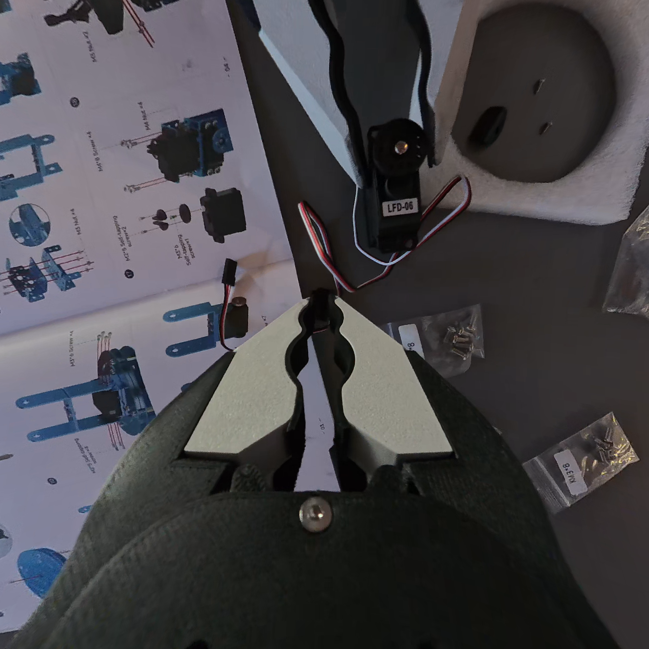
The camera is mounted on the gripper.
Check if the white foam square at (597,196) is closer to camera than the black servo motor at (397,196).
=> no
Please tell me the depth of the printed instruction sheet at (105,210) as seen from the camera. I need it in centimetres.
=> The depth is 15.6 cm.
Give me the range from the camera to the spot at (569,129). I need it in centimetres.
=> Estimated at 14.8 cm.
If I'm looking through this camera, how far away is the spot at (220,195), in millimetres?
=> Its depth is about 155 mm.
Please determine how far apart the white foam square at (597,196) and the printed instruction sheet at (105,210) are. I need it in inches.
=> Estimated: 10.6 in.
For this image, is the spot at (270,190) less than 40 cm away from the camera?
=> yes
